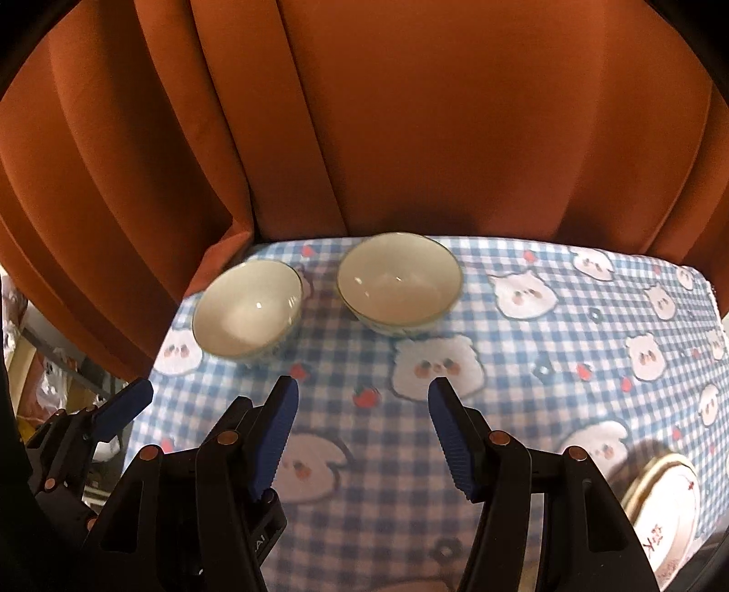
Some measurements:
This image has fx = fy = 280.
<question>How far off is the spot at (482, 237) from whoever took this picture?</question>
<answer>38.7cm.</answer>
<question>How far back from the lens is the spot at (529, 341)?</question>
<answer>28.7cm.</answer>
<question>Would you say the spot at (383, 99) or the spot at (358, 170) is farther from the camera?</question>
<answer>The spot at (358, 170).</answer>
<question>Taking depth into account, what's the distance between the spot at (482, 237) and the spot at (587, 302)?</question>
<answer>19.1cm.</answer>
<question>How much distance separates the camera from the spot at (428, 323)?</question>
<answer>23.9cm.</answer>
<question>Using depth, how far is the spot at (383, 99) from the spot at (347, 144)?</question>
<answer>7.3cm.</answer>
<question>Between the spot at (358, 170) and the spot at (428, 323), what's the distance?</question>
<answer>21.4cm.</answer>
<question>how far away is the spot at (347, 144) from the camera in this shot</question>
<answer>28.9cm.</answer>
